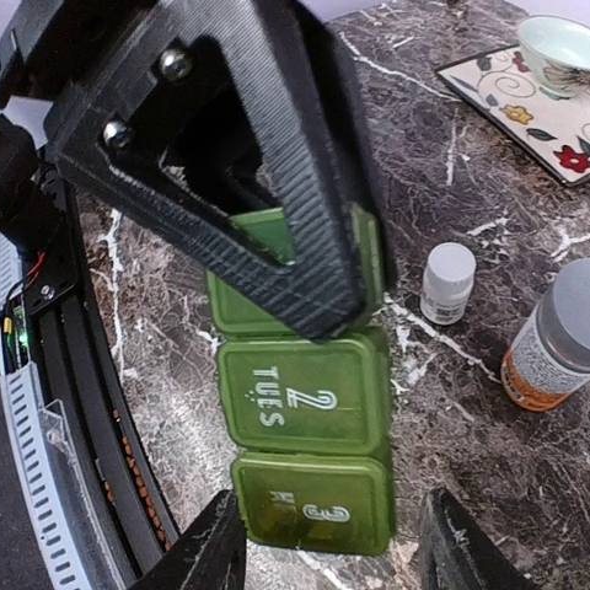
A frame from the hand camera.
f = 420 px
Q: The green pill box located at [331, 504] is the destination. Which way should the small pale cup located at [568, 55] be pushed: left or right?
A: left
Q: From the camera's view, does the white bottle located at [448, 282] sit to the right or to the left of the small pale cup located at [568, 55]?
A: left
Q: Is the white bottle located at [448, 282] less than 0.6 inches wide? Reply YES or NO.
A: NO.
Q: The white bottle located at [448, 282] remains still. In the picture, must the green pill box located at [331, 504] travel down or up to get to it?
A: up
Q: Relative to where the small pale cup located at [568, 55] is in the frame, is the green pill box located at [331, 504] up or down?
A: down
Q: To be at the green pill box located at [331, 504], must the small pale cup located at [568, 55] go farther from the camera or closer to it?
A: closer
